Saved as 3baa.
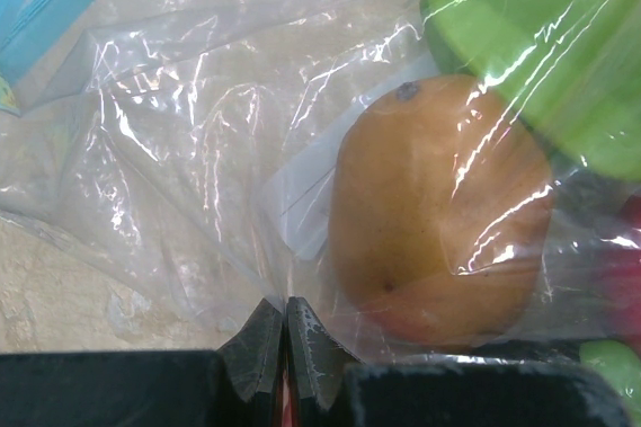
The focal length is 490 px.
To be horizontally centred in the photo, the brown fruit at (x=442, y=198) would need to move left.
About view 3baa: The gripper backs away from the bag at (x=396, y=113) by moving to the left.
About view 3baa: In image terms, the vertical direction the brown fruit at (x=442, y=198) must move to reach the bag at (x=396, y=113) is up.
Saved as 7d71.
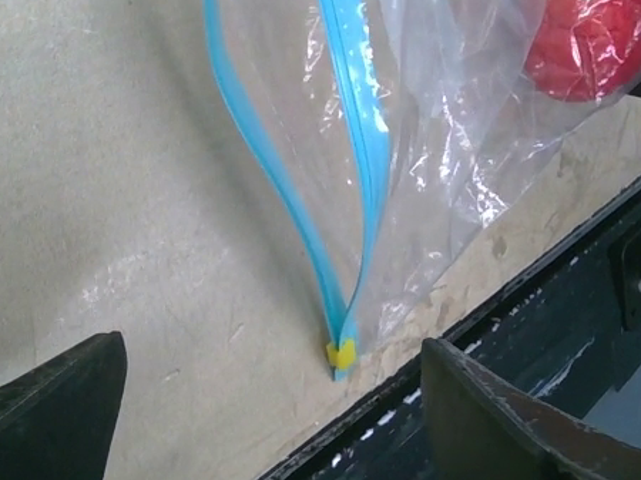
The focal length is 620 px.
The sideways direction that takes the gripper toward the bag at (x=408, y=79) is right.
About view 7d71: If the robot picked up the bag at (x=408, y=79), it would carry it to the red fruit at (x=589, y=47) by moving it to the right in the frame.
